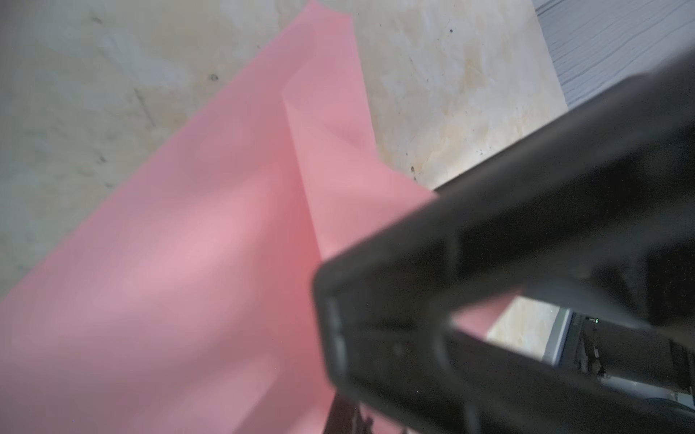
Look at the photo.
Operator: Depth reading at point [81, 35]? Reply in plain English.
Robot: Point [81, 35] is at a depth of 7.8 centimeters.
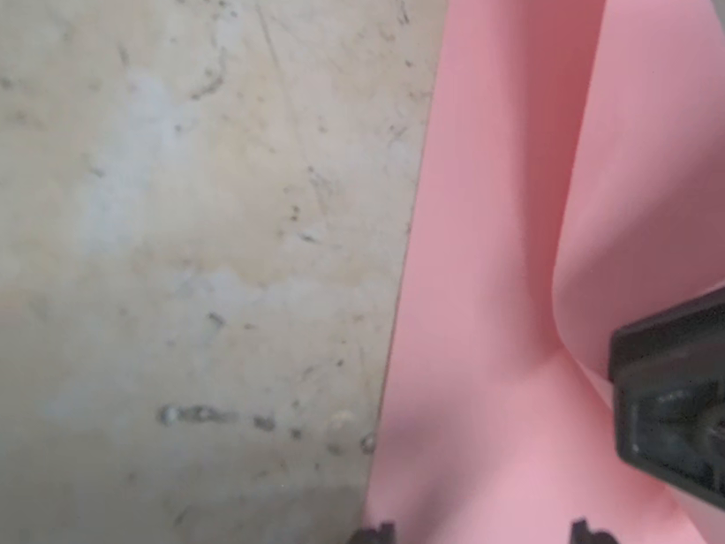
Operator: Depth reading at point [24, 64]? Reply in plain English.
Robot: Point [24, 64] is at a depth of 7.9 centimeters.
